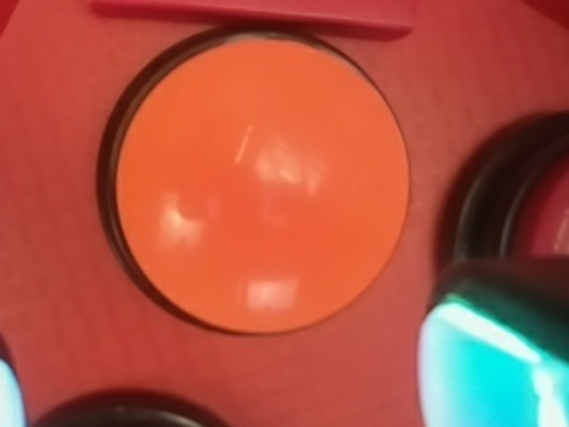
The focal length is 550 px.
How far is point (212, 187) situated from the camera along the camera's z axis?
0.12 meters

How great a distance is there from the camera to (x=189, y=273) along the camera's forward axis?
12.6cm

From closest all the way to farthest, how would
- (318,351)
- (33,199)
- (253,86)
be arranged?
(253,86)
(33,199)
(318,351)

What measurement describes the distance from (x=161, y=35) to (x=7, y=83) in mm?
45

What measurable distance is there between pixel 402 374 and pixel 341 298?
2.14 inches

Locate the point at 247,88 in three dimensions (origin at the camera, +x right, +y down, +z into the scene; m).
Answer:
(-0.008, -0.028, 0.121)

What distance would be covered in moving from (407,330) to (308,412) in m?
0.04

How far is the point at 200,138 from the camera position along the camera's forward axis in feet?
0.40

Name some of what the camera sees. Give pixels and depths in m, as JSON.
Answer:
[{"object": "orange button", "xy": [258, 184], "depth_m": 0.124}]

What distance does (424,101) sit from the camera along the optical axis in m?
0.16

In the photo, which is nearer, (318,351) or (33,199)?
(33,199)

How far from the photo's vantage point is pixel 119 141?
0.12 meters

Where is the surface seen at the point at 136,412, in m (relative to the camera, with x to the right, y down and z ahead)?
(-0.041, 0.055, 0.152)

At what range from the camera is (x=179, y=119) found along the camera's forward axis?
120 mm

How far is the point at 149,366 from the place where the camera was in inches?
6.33

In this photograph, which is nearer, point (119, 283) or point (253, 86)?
point (253, 86)

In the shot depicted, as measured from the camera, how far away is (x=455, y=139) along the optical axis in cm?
16.6
